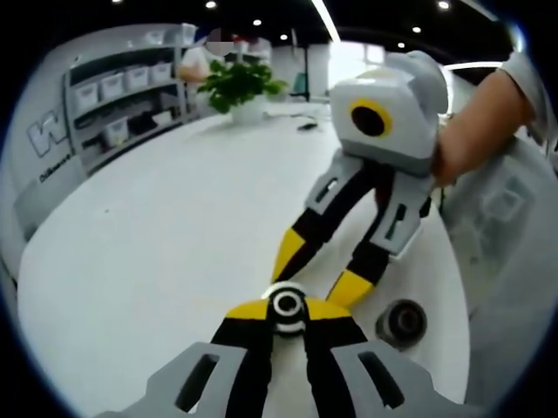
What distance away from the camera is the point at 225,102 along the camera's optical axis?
2.029ft

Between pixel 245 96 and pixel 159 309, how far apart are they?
2.382ft

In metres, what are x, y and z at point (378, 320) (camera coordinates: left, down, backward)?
(-0.075, 0.084, -0.114)

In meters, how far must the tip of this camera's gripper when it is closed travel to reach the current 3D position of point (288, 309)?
0.010

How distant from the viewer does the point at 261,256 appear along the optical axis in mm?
180

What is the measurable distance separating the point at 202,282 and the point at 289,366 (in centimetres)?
10.6

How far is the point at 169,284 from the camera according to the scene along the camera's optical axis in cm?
14.8

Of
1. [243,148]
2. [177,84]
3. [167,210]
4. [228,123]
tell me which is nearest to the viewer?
[167,210]

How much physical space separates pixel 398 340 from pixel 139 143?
8.425ft

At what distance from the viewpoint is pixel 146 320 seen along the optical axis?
11.4 cm

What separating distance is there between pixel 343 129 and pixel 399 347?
0.540ft

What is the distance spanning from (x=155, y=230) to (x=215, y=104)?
0.629 m

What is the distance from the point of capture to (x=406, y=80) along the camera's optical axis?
6.8 centimetres

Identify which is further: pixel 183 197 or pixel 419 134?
pixel 183 197

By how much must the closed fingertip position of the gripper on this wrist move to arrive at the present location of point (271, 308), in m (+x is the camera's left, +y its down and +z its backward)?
(0.011, 0.004, 0.006)

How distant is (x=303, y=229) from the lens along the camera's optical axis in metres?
0.146

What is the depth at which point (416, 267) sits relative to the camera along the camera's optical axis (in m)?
0.153

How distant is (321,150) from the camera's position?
16.50 inches

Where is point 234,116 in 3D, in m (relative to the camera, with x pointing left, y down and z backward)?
(0.208, -0.417, -0.696)

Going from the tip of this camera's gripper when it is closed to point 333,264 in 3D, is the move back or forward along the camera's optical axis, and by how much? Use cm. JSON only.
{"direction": "forward", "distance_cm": 5.3}

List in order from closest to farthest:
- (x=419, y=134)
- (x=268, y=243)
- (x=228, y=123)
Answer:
(x=419, y=134)
(x=268, y=243)
(x=228, y=123)

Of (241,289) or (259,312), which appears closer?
(259,312)

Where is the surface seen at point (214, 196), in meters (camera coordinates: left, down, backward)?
(0.108, -0.027, -0.272)

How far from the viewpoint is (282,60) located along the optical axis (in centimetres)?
332.7

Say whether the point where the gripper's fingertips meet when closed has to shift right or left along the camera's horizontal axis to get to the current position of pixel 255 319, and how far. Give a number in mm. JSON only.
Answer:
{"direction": "left", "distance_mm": 18}

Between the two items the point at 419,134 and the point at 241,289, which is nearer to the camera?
the point at 419,134

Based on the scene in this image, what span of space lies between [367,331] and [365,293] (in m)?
0.045
